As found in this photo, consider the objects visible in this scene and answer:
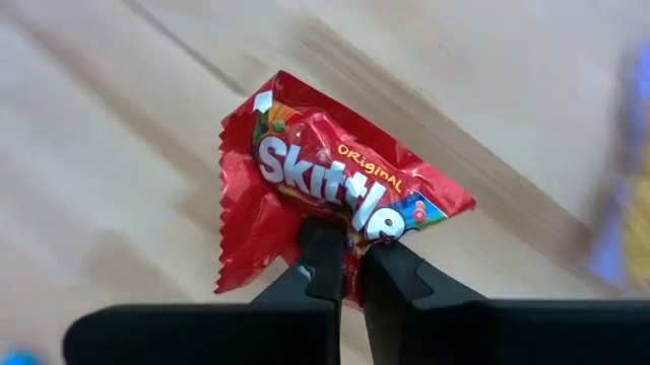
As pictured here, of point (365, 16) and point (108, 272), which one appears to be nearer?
point (365, 16)

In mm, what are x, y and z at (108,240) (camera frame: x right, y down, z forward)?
(-105, 29, 161)

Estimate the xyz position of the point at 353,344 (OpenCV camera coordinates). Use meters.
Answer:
(0.013, 0.070, 0.142)

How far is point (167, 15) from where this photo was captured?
144 millimetres

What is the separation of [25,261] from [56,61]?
105 millimetres

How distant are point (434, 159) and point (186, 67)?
0.368ft

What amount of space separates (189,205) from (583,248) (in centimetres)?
16.0

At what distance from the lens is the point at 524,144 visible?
12.1 centimetres

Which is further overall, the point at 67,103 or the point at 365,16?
the point at 67,103

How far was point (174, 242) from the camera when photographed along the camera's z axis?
0.506 ft

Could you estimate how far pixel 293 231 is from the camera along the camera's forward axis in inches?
3.98

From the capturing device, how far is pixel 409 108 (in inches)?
5.04

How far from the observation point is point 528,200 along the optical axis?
0.403 ft

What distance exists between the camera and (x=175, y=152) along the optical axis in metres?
0.150

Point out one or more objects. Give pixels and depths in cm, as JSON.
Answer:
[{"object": "red candy packet", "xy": [325, 193], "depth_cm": 9.2}]

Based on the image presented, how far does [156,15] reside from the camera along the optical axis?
0.145m

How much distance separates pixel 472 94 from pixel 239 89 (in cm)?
9.4

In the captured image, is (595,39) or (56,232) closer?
(595,39)
